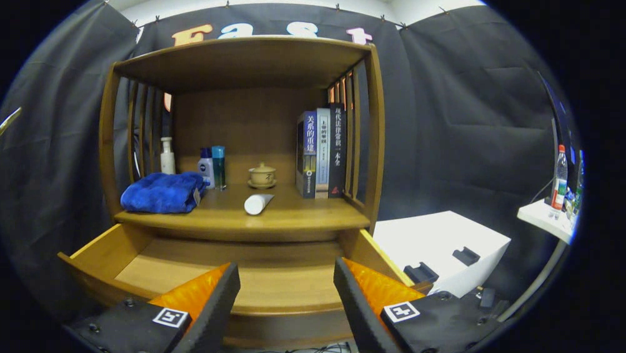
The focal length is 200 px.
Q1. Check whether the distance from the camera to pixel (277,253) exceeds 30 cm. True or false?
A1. True

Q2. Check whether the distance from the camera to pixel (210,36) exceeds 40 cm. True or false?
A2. True

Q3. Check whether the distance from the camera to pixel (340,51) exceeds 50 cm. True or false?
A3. False

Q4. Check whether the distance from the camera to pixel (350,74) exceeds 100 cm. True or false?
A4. False

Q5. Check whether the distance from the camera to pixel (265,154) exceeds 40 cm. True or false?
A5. True

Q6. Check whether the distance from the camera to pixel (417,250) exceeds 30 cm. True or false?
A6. True

